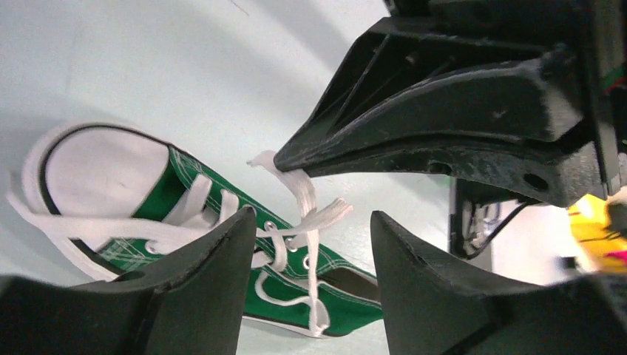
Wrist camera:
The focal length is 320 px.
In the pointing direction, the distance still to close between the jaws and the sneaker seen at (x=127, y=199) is 0.8 in.
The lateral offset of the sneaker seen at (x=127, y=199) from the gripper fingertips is 4.0 in left.
